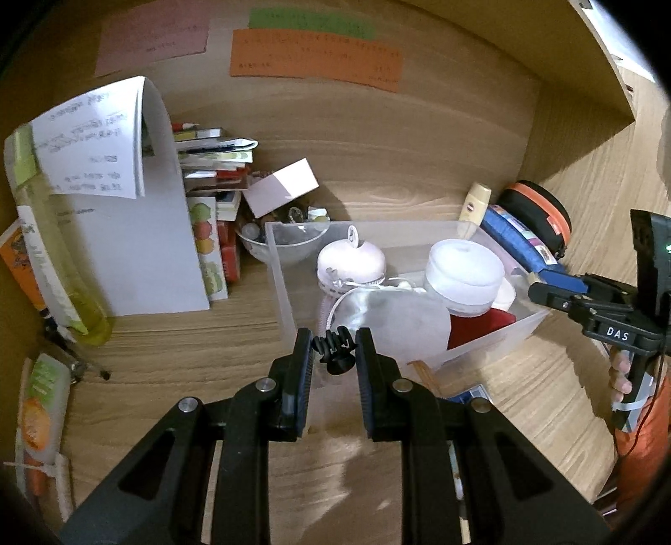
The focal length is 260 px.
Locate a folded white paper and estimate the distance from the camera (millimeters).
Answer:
(138,235), 167 millimeters

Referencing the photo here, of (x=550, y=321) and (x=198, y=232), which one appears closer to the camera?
(x=198, y=232)

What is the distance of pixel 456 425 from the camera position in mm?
61

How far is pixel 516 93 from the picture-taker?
0.29 m

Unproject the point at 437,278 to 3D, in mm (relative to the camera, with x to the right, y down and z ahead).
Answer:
(73, 5, 177)

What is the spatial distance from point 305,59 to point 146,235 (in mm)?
246

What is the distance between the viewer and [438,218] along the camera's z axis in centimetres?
42.4

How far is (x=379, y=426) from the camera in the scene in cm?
6.4

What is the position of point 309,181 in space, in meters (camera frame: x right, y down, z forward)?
(-0.026, -0.089, 0.245)

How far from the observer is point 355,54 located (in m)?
0.23

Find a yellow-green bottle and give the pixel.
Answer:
(54,268)

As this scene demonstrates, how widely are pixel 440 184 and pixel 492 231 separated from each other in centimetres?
12.0

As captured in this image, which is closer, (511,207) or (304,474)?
(304,474)

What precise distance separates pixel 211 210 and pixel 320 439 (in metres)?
0.20

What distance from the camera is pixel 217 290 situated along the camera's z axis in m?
0.24

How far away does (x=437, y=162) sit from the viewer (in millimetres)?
353

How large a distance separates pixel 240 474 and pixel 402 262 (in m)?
0.29

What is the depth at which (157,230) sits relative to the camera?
0.17 meters

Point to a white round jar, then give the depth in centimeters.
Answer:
[464,273], 17.4 centimeters

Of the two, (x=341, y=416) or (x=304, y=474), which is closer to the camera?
(x=304, y=474)

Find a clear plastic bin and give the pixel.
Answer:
(495, 336)
